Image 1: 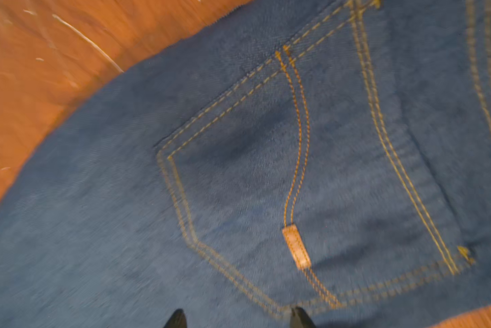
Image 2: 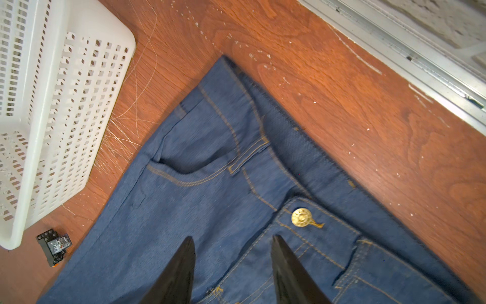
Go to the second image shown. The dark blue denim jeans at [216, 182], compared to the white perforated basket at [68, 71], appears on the right side in the image.
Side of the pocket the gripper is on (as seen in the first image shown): left
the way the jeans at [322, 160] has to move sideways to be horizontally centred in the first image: left.
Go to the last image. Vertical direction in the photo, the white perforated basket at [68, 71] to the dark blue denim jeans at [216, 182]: down.
